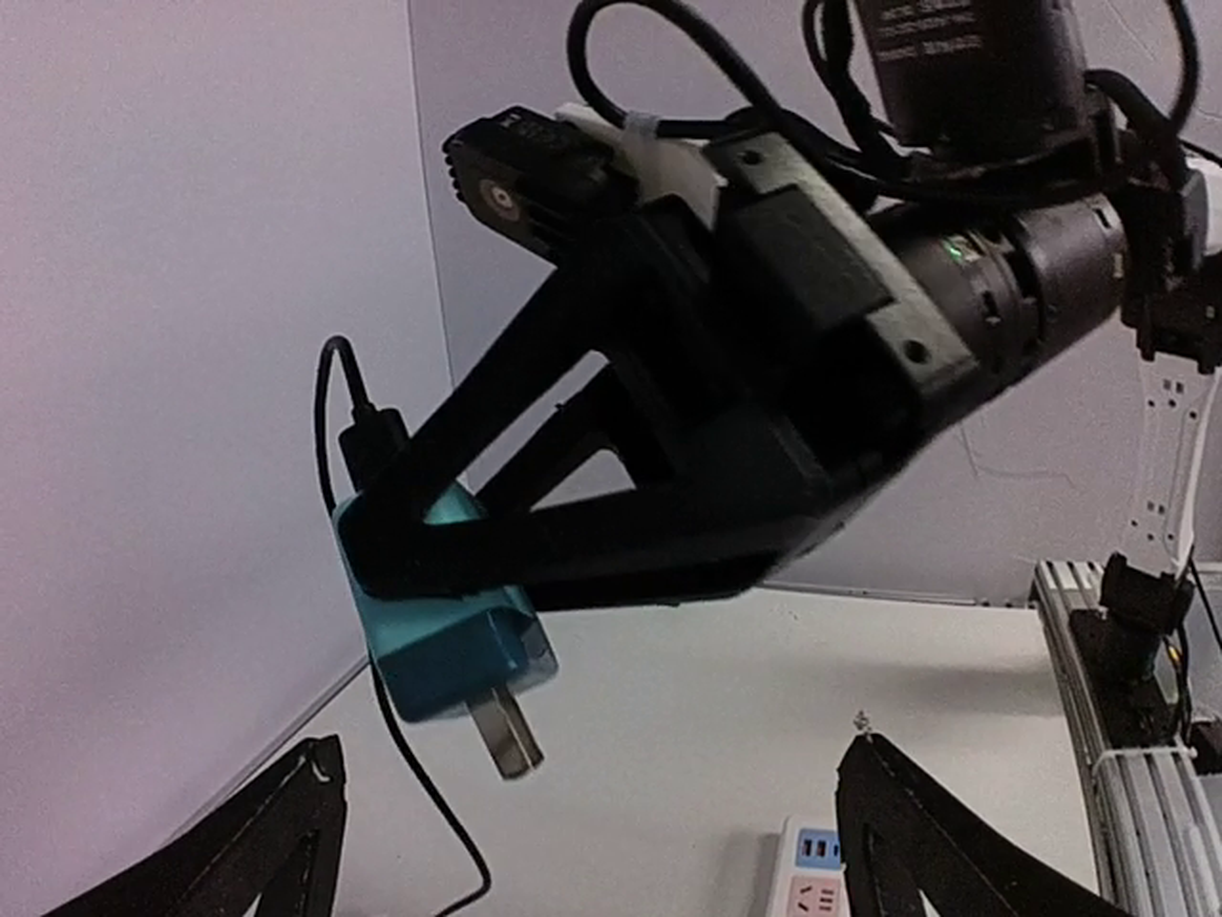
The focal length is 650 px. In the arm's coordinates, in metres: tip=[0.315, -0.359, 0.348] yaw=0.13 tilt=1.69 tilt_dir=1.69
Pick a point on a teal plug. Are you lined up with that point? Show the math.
Teal plug: at (455, 660)
Going straight down, the gripper lands: below the image
Offset right in the image ≈ -0.022 m
Offset up in the image ≈ 0.017 m
Image right, in the arm's axes = (cos(yaw), sin(yaw)) = (cos(0.13), sin(0.13)) = (0.992, 0.130)
Image up, in the arm's axes = (-sin(yaw), cos(yaw)) = (-0.130, 0.992)
Move = offset right · image right + offset up · image up = -0.022 · (0.992, 0.130) + 0.017 · (-0.130, 0.992) = (-0.024, 0.014) m
Goal = tip + move = (0.315, -0.359) + (-0.024, 0.014) = (0.291, -0.345) m
Length of the move = √((-0.024)² + 0.014²) = 0.028 m
Lined up (within 0.02 m)? 0.028 ≥ 0.02, so no
